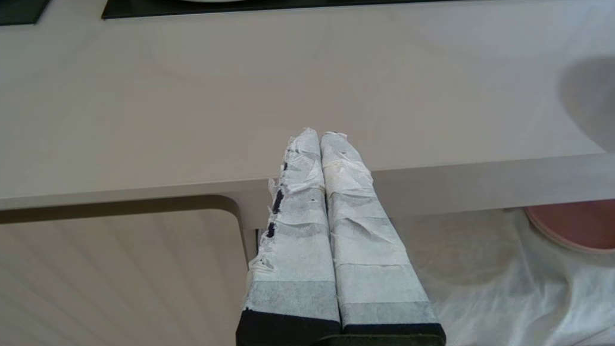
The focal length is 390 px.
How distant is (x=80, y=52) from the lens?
1.421ft

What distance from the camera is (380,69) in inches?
16.83

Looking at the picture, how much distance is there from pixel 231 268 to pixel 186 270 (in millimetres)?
49

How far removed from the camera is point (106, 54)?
43.3cm

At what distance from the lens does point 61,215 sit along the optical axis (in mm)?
337

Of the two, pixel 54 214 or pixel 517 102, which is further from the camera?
pixel 517 102

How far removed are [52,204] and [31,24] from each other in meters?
0.29

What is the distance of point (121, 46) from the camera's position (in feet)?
1.45

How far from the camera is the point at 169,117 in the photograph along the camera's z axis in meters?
0.37

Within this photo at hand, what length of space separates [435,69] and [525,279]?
20.85 inches

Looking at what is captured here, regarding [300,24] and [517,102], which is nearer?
[517,102]

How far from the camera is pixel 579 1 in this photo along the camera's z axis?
53.3 centimetres

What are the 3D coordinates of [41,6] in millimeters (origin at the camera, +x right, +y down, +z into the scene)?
(-352, -221, 491)

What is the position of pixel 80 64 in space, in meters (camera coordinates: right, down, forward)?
(-0.256, -0.122, 0.421)

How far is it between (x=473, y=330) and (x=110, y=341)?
662 mm

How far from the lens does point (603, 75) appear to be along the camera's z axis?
1.423ft

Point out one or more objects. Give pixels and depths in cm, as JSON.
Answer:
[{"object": "pink plate", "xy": [580, 224], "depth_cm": 79.9}]

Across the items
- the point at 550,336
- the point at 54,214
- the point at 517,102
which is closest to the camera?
the point at 54,214
